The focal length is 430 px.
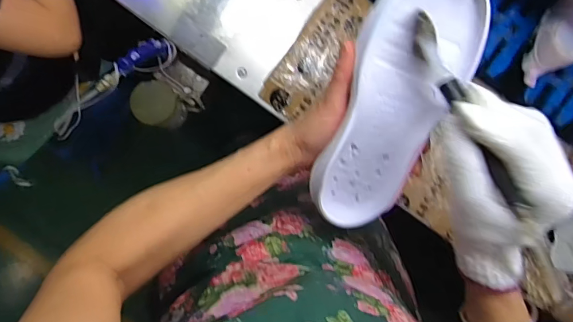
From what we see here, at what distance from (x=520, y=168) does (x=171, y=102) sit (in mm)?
561

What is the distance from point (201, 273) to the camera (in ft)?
1.45

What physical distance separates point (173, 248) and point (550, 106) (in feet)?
2.08

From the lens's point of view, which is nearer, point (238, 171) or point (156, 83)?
point (238, 171)

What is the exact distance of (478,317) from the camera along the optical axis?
14.48 inches

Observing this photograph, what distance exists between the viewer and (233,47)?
67.3 cm

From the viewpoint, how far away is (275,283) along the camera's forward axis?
1.106 ft

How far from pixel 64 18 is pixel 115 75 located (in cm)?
14.5

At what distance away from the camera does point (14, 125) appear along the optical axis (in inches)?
35.40

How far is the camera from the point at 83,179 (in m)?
1.30

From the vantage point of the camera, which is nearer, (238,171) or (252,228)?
(238,171)

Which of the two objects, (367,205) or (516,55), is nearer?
(367,205)

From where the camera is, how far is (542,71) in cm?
64.3

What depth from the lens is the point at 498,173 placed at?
0.987 ft

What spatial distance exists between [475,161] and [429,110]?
2.92 inches

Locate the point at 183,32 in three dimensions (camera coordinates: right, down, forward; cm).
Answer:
(-16.9, -20.8, 67.8)

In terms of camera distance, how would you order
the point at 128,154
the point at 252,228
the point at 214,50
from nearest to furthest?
the point at 252,228, the point at 214,50, the point at 128,154

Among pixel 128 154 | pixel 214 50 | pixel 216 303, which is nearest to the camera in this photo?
pixel 216 303

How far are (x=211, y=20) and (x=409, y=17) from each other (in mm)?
437

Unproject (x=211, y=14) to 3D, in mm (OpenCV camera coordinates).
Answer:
(-124, -241, 682)

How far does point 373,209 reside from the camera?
1.354ft

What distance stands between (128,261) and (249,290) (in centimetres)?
11.0

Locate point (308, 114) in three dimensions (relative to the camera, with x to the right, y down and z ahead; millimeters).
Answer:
(19, -42, 386)
